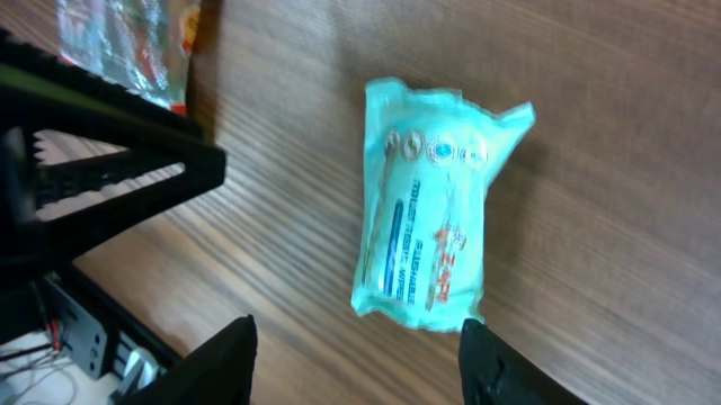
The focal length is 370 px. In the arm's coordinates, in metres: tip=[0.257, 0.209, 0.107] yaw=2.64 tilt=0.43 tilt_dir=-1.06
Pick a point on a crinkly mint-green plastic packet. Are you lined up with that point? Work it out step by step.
Crinkly mint-green plastic packet: at (442, 144)
Going straight down, the gripper lands at: (422, 241)
Error right in the picture ~ 0.006 m
Error up in the picture ~ 0.045 m
Picture right, in the arm's axes = (cos(yaw), sin(yaw)) = (cos(2.64), sin(2.64)) = (-0.877, 0.481)
Picture up, in the arm's axes = (-sin(yaw), cos(yaw)) = (-0.481, -0.877)
Move = error right * picture right + error up * picture up = 0.006 * (-0.877, 0.481) + 0.045 * (-0.481, -0.877) = (-0.027, -0.037) m
New position = tip + move = (0.257, 0.209) + (-0.027, -0.037) = (0.230, 0.172) m
Length of the move = sqrt((-0.027)**2 + (-0.037)**2) = 0.046 m
Lined up (within 0.02 m)? 0.046 >= 0.02, so no
